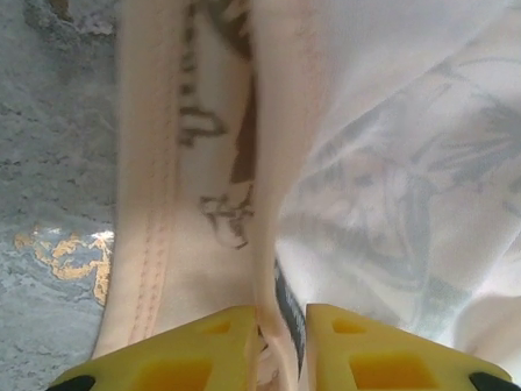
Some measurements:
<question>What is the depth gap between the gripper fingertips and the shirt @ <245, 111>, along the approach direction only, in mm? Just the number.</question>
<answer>29</answer>
